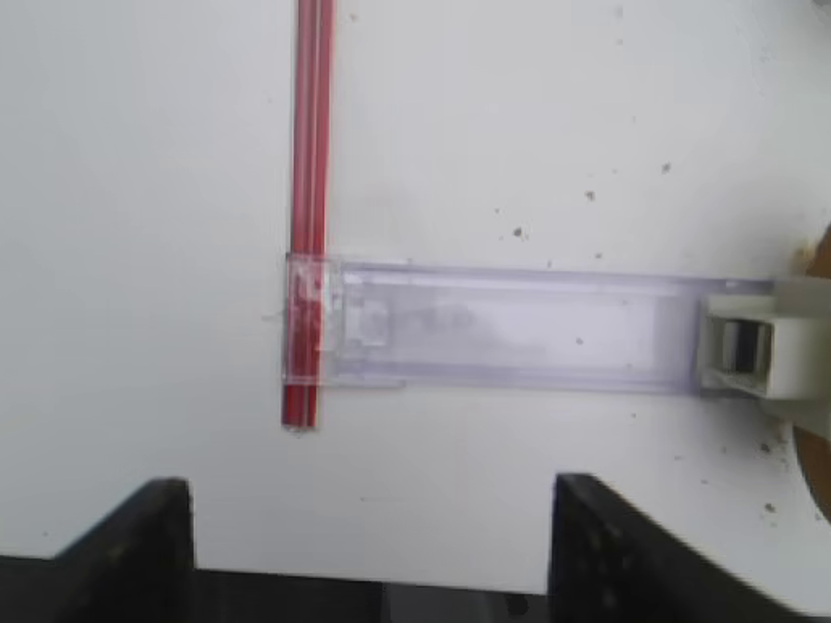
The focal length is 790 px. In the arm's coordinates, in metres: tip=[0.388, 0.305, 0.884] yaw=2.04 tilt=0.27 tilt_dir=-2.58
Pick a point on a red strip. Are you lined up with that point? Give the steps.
Red strip: at (297, 399)
Going straight down, the gripper lands at: (375, 398)
Gap right in the image ≈ -0.024 m
Gap up in the image ≈ 0.000 m
Image right, in the arm's axes = (cos(yaw), sin(yaw)) = (cos(2.04), sin(2.04)) = (-0.452, 0.892)
Image up, in the arm's axes = (-sin(yaw), cos(yaw)) = (-0.892, -0.452)
Move = gap right × image right + gap up × image up = -0.024 × (-0.452, 0.892) + 0.000 × (-0.892, -0.452) = (0.011, -0.021) m
New position = tip + move = (0.388, 0.305) + (0.011, -0.021) = (0.399, 0.284) m
Length of the move = √(0.011² + (-0.021)²) = 0.024 m
Lined up (within 0.02 m)? 0.024 ≥ 0.02, so no
